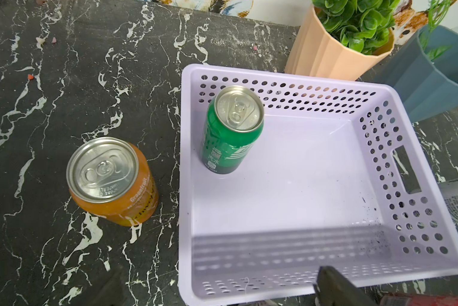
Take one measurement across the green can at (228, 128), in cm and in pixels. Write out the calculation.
Physical size ≈ 6.0 cm
Edge pixels: (205, 124), (259, 135)
Size in the image = sqrt((259 - 205)^2 + (135 - 124)^2) = 55 px
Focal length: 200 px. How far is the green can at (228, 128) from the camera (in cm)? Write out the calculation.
Distance from the camera = focal length * physical size / size in the image = 200 * 6.0 / 55 = 21.8 cm
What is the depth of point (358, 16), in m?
0.270
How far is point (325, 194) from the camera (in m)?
0.325
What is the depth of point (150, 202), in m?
0.220
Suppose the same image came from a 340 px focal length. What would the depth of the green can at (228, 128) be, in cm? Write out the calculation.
Distance from the camera = focal length * physical size / size in the image = 340 * 6.0 / 55 = 37.1 cm
